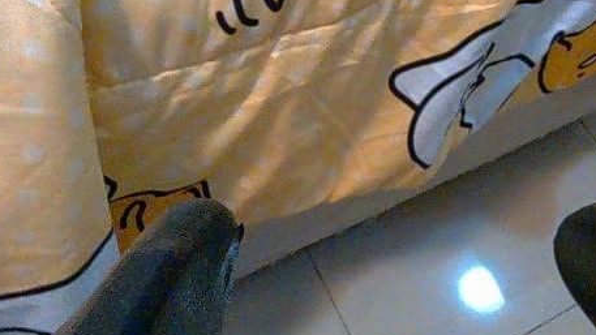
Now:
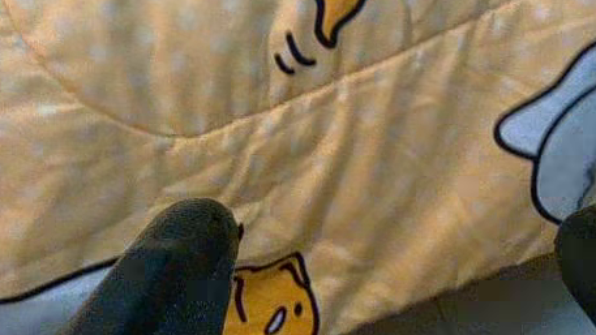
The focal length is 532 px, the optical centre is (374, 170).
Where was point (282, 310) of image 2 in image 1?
hidden
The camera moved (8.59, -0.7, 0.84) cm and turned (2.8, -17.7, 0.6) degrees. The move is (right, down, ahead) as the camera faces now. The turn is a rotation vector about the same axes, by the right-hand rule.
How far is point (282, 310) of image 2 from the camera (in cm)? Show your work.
In image 1: hidden, so can't triangulate
Depth by eye ~ 46.0 cm
